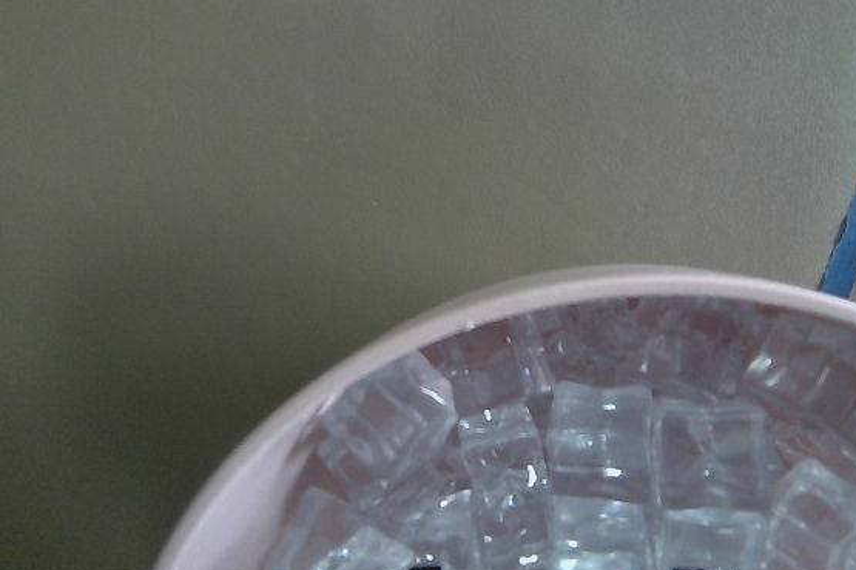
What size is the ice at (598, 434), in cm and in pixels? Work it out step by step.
Physical span ≈ 2.5 cm
Edges: (595, 496), (602, 388)
Span in pixels = √((602 − 595)² + (496 − 388)²) = 108 px
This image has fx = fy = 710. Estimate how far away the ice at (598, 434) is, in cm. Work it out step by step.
Distance from the camera = focal length × physical span ÷ span in pixels = 710 × 2.5 ÷ 108 = 16.4 cm
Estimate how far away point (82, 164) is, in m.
0.214
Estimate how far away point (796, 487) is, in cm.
16.8
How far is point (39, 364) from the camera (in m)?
0.225
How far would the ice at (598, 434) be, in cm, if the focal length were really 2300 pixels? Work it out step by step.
Distance from the camera = focal length × physical span ÷ span in pixels = 2300 × 2.5 ÷ 108 = 53.2 cm
